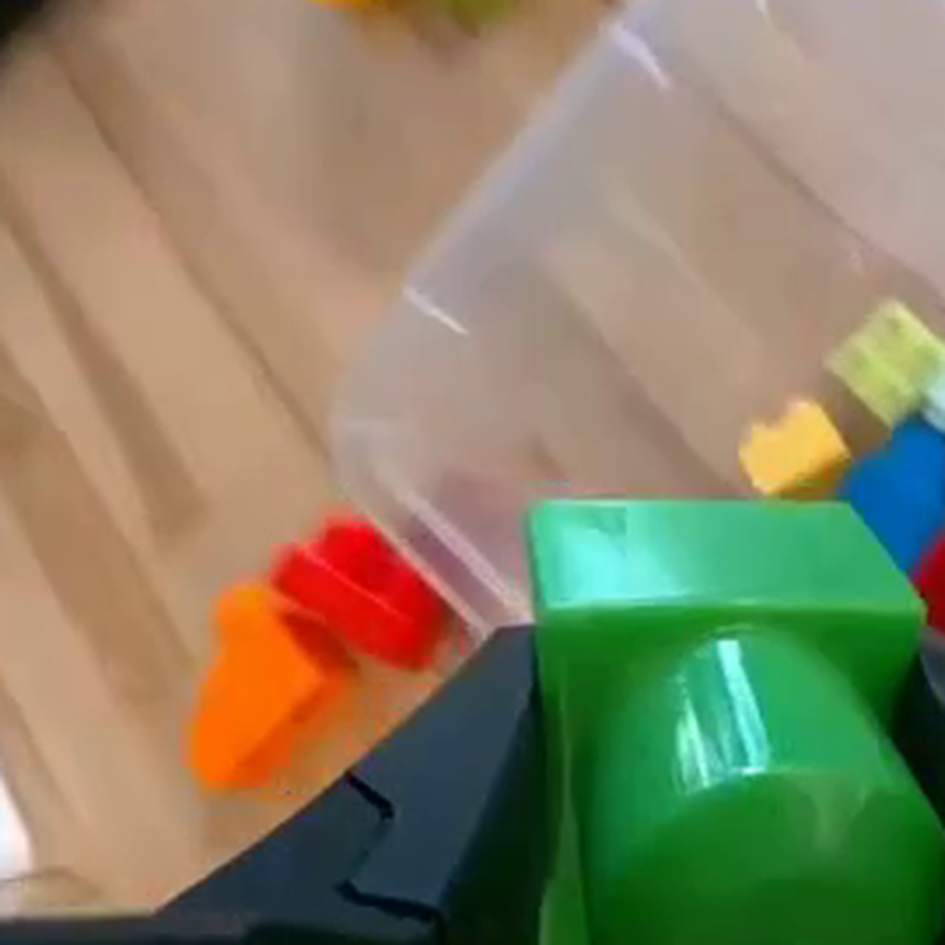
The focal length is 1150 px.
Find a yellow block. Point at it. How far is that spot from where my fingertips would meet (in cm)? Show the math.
Where the fingertips would meet: at (733, 695), depth ~ 10.9 cm
Yellow block: at (792, 453), depth ~ 37.8 cm
Forward = object depth - fingertip depth = 37.8 - 10.9 = 26.9 cm
Right of the fingertips ~ 4.6 cm
Down from the fingertips ~ -3.4 cm
Straight-line distance = sqrt(forward**2 + right**2 + down**2) = sqrt(26.9**2 + 4.6**2 + (-3.4)**2) = 27.5 cm
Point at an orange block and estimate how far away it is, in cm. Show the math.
Location: (281, 670)
Opposite edges: (192, 769), (302, 620)
Size in the image = sqrt((302 - 192)**2 + (769 - 620)**2) = 185 px
Real size ~ 7.1 cm
Distance = focal length * real size / size in the image = 1150 * 7.1 / 185 = 44.1 cm
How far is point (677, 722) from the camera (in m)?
0.084
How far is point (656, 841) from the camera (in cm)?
7.8
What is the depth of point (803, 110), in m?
0.433
